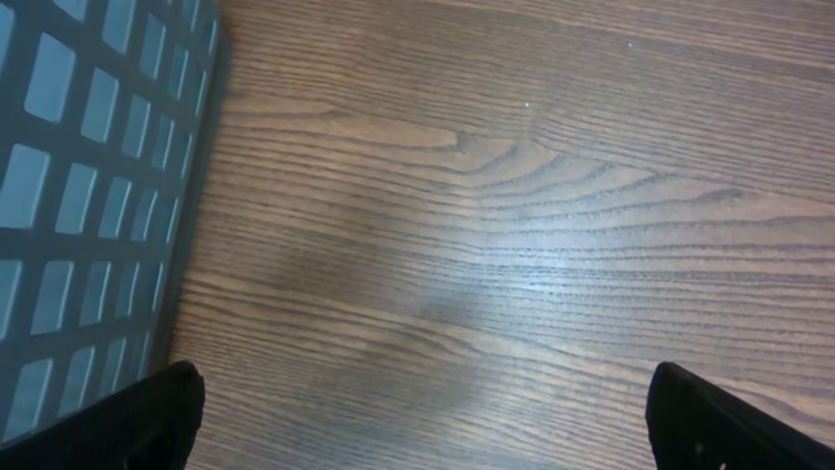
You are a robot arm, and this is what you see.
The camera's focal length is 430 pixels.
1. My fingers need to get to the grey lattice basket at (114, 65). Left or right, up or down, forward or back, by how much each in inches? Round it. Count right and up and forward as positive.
[-5, 2, 4]
